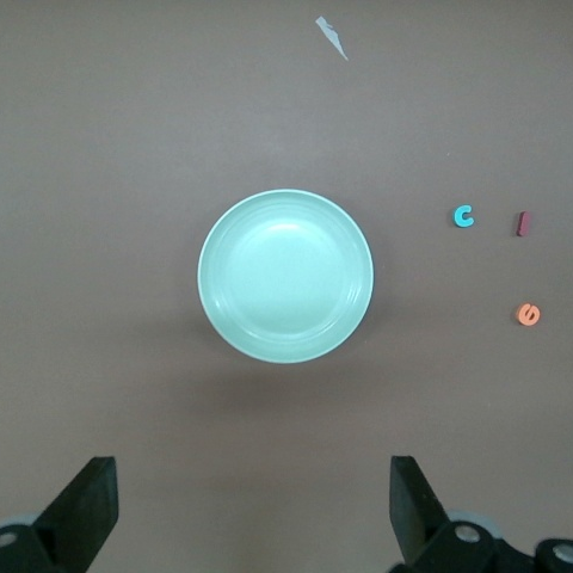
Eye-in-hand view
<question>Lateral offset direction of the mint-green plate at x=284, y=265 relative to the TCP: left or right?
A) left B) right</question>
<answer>B</answer>
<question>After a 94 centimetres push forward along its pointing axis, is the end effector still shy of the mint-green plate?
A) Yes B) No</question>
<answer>B</answer>
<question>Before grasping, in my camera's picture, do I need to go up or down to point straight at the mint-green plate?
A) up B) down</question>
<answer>A</answer>
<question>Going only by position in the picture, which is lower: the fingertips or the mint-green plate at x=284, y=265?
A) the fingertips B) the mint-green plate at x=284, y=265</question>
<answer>A</answer>
